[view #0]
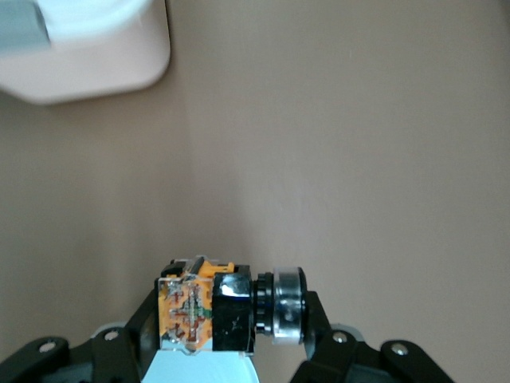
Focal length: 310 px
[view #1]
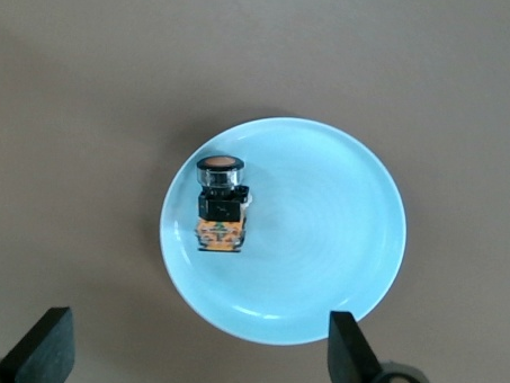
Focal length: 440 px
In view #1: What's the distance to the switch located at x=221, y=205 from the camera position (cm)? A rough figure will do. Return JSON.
{"value_cm": 31}
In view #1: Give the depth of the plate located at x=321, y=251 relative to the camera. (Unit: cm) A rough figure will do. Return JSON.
{"value_cm": 35}
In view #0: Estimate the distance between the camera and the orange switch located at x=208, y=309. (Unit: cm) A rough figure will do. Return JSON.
{"value_cm": 13}
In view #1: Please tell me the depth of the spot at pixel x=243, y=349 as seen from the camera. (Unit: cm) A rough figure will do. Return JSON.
{"value_cm": 39}
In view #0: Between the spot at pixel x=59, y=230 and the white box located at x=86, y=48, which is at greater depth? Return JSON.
{"value": "spot at pixel x=59, y=230"}
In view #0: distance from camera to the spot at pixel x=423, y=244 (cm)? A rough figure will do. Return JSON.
{"value_cm": 35}
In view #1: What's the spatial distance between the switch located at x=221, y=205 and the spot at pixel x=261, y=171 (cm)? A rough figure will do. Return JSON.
{"value_cm": 4}
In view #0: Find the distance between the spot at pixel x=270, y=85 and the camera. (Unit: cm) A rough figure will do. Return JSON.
{"value_cm": 37}
